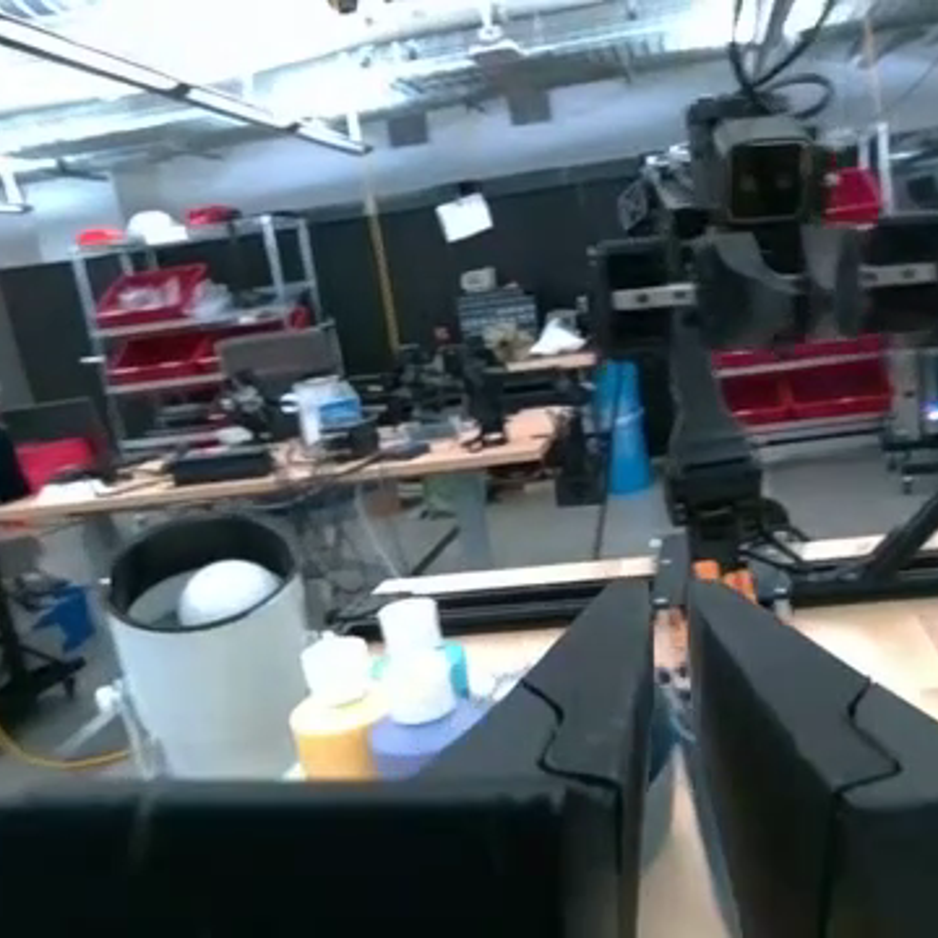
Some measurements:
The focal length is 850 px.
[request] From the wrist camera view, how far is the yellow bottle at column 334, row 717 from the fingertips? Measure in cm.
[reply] 31.0
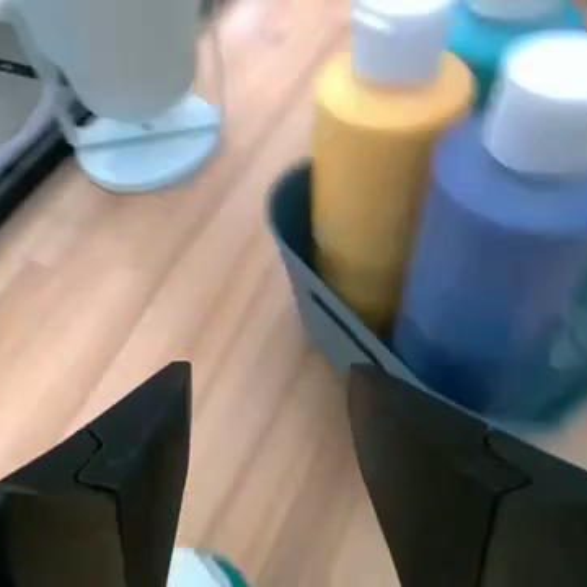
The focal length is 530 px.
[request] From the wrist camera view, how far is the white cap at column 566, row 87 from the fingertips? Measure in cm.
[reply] 9.3
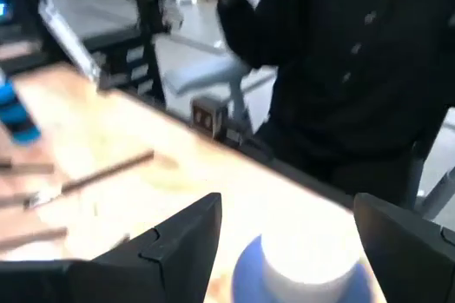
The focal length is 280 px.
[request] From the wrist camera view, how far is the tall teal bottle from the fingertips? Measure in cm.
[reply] 40.4
